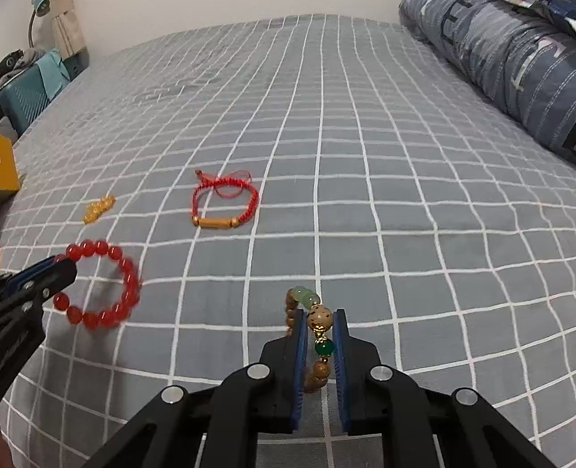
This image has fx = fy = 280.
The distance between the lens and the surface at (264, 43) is 70 centimetres.
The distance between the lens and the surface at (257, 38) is 73 centimetres.
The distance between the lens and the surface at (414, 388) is 6 centimetres.
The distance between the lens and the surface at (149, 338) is 17 centimetres.
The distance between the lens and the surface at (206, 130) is 36 centimetres.
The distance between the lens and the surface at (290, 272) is 19 centimetres.
